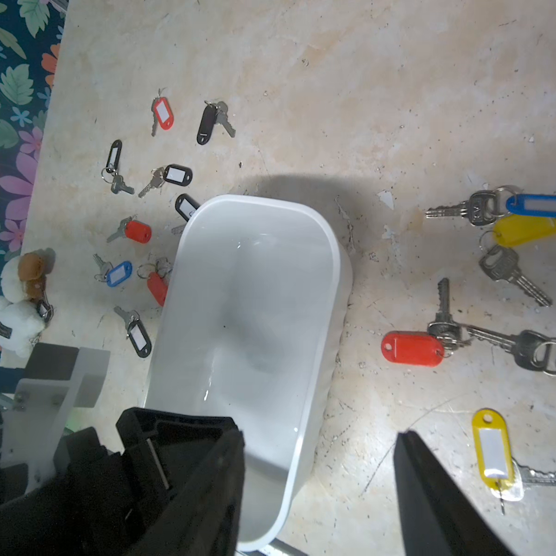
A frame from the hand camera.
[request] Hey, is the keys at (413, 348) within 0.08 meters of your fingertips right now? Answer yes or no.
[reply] no
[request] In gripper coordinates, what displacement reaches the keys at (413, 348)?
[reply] 0.084 meters to the right, 0.073 meters down and 0.136 meters forward
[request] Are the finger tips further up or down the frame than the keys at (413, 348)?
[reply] down
